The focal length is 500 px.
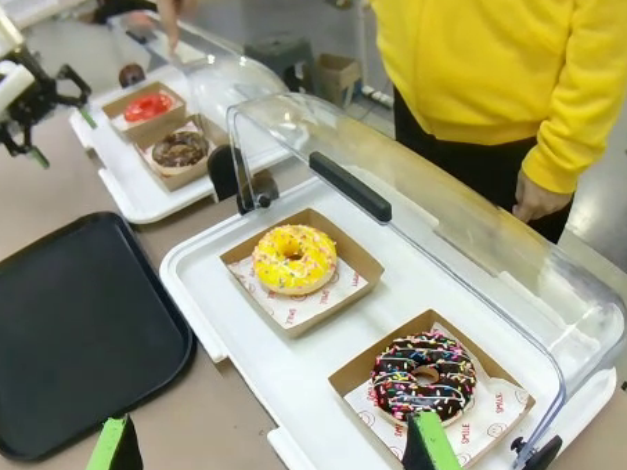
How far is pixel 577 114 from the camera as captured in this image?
0.511m

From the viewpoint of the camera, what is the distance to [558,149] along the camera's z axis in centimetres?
54.1

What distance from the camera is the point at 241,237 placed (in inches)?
24.37

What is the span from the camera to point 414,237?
0.349m

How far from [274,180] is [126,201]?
0.716 ft

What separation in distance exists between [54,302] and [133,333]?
0.143 m

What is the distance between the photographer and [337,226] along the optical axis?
0.581m

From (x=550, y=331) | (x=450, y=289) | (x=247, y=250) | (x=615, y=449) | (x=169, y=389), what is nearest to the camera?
(x=550, y=331)

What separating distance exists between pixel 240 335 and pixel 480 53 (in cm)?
42.8

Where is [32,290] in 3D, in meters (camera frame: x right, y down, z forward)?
(-0.384, 0.072, 0.608)

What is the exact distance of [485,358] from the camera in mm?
444

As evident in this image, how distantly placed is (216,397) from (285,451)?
104mm

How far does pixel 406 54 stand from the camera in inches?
25.11

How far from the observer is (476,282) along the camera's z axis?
324mm

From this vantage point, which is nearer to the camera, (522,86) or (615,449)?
(615,449)

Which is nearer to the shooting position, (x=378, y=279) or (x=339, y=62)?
(x=378, y=279)

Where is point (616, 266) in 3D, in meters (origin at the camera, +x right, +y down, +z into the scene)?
(0.976, 0.086, 1.409)

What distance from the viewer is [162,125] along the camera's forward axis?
2.797ft

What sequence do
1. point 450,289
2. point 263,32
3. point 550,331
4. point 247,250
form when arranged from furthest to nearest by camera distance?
point 263,32 → point 247,250 → point 450,289 → point 550,331

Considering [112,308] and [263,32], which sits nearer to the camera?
[112,308]

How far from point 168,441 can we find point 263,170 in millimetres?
369

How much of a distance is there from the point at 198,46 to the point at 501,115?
0.439 meters

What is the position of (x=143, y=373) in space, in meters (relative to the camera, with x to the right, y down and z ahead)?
(-0.180, 0.146, 0.495)
